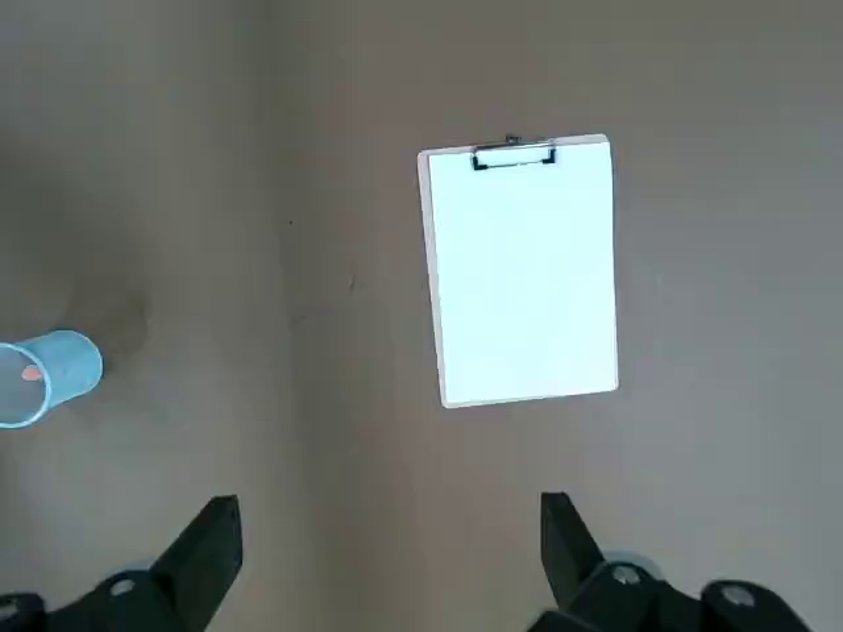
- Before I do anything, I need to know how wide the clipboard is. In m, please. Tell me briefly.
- Approximately 0.224 m.
